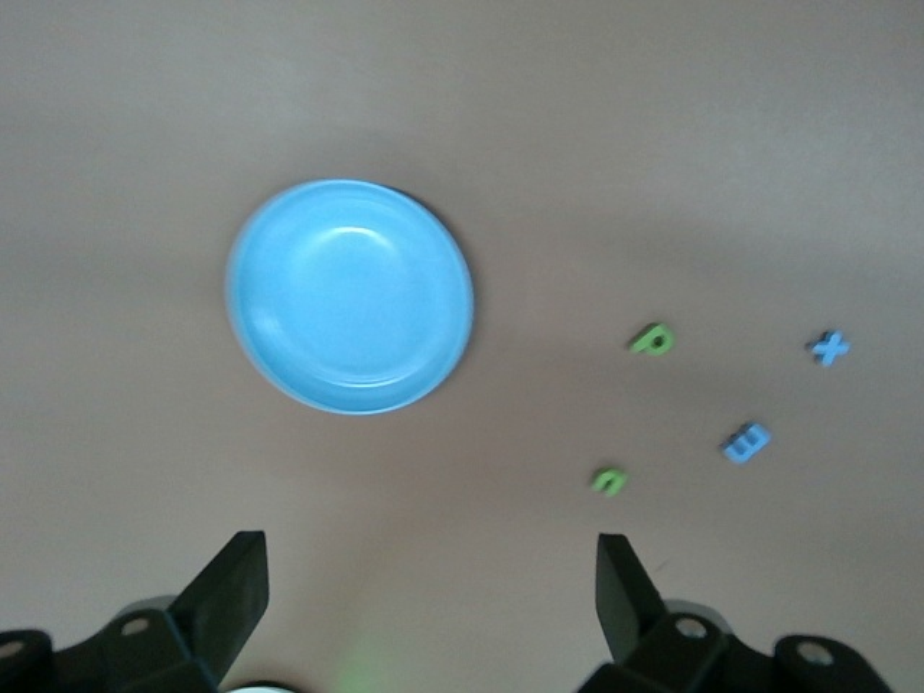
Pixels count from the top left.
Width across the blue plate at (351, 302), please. 21 cm.
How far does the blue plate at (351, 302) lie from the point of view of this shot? 48 cm.
